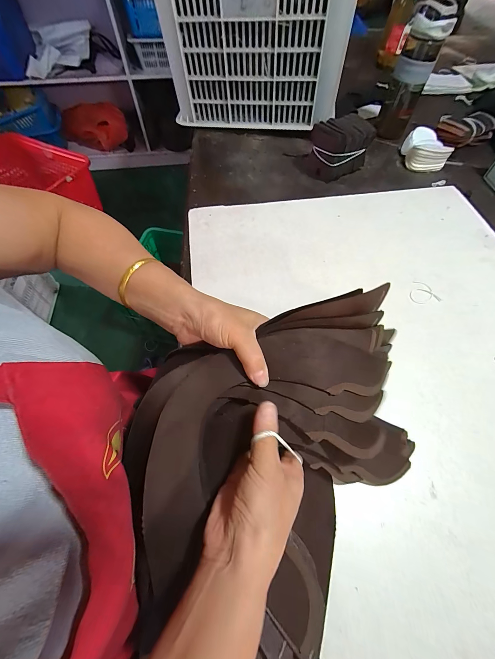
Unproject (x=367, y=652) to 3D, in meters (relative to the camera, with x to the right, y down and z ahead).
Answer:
(0.106, 0.287, 0.237)

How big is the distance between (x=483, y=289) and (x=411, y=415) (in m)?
0.28

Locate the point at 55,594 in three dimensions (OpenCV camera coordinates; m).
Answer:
(-0.093, 0.129, 0.130)

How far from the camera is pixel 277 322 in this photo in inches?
10.73

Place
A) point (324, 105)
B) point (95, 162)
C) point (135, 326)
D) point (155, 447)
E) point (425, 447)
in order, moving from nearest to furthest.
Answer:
point (155, 447)
point (425, 447)
point (324, 105)
point (135, 326)
point (95, 162)

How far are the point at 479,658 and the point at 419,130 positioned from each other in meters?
0.91

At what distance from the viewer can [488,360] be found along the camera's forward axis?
1.268 feet

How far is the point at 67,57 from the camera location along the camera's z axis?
4.940ft

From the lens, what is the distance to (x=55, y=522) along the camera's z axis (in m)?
0.15

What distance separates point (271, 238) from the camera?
499 millimetres

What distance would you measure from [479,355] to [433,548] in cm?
26.4

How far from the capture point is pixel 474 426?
0.34 m

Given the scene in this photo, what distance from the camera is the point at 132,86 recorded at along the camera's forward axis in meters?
1.61

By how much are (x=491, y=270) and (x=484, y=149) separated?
0.46 meters

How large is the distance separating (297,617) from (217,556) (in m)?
0.12

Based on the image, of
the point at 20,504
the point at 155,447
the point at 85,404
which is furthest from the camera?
the point at 155,447

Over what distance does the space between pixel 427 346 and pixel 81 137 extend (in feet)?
7.81

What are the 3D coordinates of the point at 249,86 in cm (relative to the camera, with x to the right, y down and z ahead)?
(0.5, -57.3, 63.0)

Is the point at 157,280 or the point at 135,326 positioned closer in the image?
the point at 157,280

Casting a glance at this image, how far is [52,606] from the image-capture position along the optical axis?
0.13 m

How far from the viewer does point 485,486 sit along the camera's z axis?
30.6 cm

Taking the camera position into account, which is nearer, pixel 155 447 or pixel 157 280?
pixel 155 447

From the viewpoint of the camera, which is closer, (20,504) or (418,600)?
(20,504)
